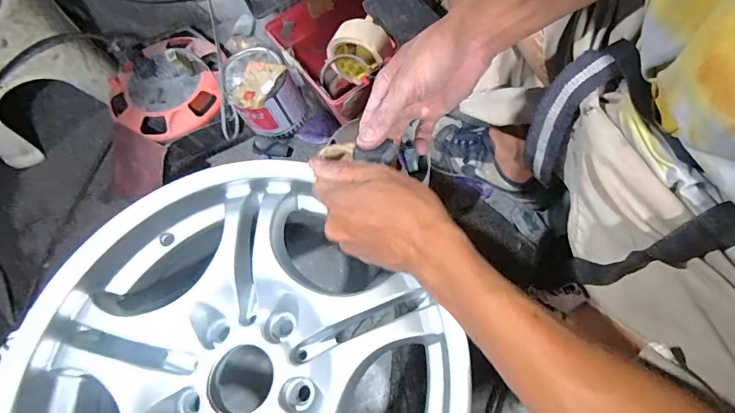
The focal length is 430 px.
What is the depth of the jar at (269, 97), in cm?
71.7
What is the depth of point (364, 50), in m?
0.681
